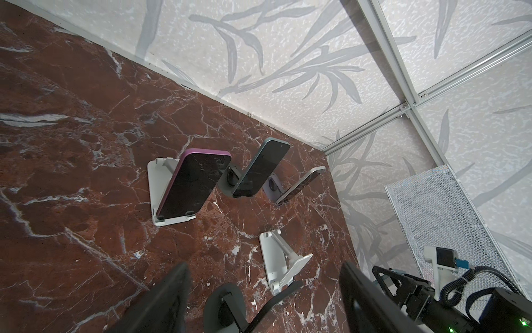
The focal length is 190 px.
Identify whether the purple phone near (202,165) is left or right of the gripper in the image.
Left
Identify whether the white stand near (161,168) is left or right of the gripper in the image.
Left
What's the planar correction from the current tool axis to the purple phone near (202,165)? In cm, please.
8.2 centimeters to the left and 2.5 centimeters down
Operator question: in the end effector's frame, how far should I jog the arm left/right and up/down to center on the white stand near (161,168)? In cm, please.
18.5 centimeters to the left and 6.8 centimeters down
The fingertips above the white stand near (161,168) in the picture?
No
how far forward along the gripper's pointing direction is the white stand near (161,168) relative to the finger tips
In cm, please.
24.3 centimeters
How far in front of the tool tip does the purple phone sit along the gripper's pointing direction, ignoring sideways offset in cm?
16.5 centimeters
